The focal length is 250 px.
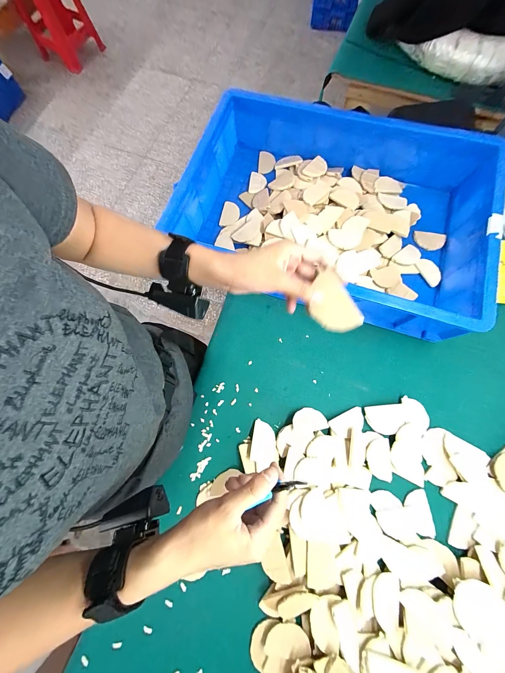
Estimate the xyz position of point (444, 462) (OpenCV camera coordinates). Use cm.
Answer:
(34.6, 22.8, 44.6)

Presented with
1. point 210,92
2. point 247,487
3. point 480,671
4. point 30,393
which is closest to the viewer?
point 30,393

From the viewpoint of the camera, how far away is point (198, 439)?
0.469m

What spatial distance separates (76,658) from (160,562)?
0.408 meters

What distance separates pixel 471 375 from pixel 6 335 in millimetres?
693

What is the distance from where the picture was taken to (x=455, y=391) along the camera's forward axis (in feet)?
1.615

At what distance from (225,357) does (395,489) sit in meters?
0.395

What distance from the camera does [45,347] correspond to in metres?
0.157

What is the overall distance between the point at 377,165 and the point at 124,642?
106.7cm

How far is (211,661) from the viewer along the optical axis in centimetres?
39.0

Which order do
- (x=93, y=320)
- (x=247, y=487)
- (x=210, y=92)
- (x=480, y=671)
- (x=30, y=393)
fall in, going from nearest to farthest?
(x=30, y=393) → (x=93, y=320) → (x=247, y=487) → (x=480, y=671) → (x=210, y=92)

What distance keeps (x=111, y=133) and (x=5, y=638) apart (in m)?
2.419

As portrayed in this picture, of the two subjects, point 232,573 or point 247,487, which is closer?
point 247,487

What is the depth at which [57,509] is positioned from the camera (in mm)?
166

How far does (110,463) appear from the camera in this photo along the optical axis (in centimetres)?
22.0

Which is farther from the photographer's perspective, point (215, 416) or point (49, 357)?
point (215, 416)

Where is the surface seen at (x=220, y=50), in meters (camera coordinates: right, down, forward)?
(-0.253, -2.253, 1.951)

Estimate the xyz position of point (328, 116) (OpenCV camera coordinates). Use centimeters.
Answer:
(16.8, -48.3, 54.4)

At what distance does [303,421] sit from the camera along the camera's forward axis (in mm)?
468

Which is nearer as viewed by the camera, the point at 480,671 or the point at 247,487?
the point at 247,487

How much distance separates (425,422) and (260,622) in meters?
0.435

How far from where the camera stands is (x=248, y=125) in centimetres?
62.6

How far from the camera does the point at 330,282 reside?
0.923 feet
